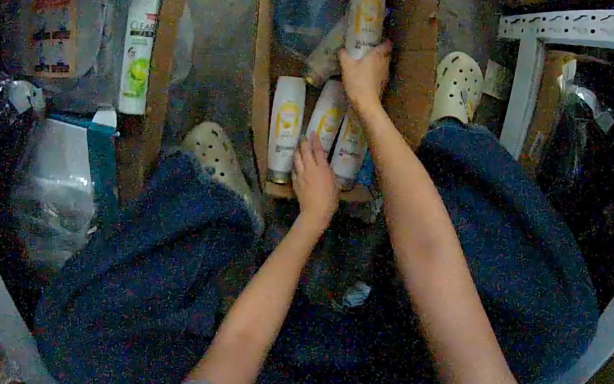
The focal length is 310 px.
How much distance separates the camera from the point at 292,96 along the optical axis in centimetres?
48.5

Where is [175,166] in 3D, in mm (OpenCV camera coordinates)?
(-200, -37, 435)

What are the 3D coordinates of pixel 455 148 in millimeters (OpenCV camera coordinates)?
(229, -62, 426)

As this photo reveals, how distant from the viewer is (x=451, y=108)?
0.464 m

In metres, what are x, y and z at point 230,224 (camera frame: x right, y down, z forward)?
(-0.123, 0.053, 0.485)

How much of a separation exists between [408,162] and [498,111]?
0.329 metres

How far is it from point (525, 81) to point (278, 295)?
51.8cm

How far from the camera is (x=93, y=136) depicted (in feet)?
1.106

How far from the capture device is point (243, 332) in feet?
0.970

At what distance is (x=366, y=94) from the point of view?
36.9 centimetres

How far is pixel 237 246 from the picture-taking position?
48.3cm

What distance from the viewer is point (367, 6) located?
37.7 cm

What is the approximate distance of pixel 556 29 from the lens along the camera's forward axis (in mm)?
305

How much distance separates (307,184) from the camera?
454 millimetres
